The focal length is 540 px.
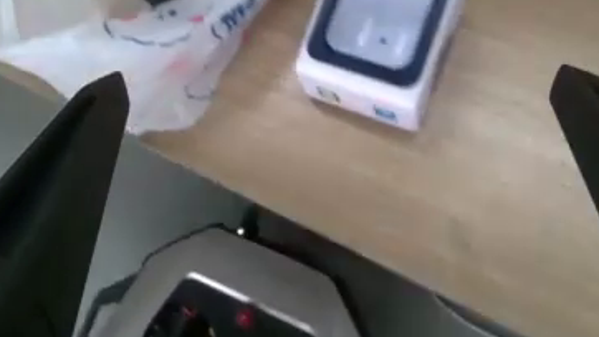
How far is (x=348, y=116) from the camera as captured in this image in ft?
1.384

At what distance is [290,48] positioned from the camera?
0.443m

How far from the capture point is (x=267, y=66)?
1.458 feet

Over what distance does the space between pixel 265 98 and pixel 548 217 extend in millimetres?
228

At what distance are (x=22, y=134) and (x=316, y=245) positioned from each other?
0.807 meters

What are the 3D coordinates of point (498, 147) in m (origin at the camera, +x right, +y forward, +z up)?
(0.145, 0.394, 0.016)

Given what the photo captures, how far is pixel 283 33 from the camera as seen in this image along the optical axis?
0.446m

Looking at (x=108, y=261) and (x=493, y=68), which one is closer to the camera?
(x=493, y=68)

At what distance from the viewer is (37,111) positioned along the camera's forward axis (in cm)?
136.3

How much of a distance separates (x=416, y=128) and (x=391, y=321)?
0.783 meters

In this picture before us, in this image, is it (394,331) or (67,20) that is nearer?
(67,20)

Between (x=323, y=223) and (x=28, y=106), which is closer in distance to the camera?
(x=323, y=223)

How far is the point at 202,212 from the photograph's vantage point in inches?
47.41

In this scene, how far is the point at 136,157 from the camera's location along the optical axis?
126.4 centimetres

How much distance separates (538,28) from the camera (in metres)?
0.401

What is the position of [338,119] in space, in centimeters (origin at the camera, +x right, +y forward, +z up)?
(3.0, 42.3, 3.9)

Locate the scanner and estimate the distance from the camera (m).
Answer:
(379,35), 0.366 m

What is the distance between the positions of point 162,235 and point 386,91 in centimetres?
94.9
